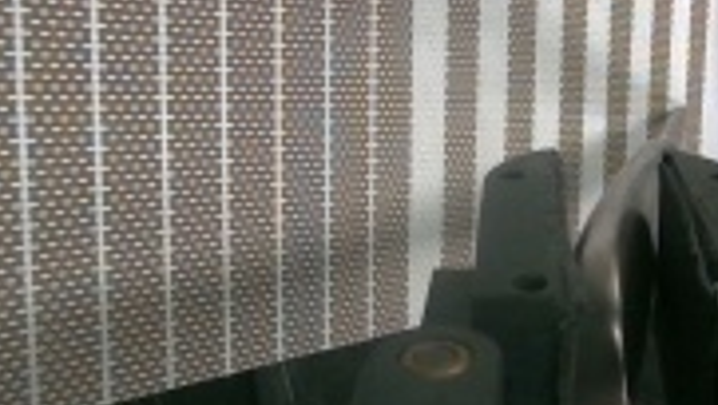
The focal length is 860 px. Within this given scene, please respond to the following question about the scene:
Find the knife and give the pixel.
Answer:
(612, 271)

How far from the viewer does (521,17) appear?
23.6cm

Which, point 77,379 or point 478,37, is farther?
point 478,37

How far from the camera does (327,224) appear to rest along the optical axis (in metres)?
0.208

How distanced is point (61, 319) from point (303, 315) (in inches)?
2.12

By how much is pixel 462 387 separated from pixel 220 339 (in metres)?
0.136

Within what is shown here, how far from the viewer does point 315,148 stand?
0.203 metres

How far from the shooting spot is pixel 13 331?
0.171 metres

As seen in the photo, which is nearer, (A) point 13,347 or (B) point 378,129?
(A) point 13,347

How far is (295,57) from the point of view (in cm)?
19.6

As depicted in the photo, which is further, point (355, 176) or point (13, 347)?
point (355, 176)

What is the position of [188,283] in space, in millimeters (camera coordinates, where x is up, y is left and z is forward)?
(-17, 34, 190)

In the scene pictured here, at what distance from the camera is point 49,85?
167mm

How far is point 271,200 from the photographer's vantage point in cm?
19.8

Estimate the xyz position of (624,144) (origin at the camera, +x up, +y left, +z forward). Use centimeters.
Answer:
(1.9, -8.8, 27.5)

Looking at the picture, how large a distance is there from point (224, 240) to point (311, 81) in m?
0.040

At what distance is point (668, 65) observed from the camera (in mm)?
283
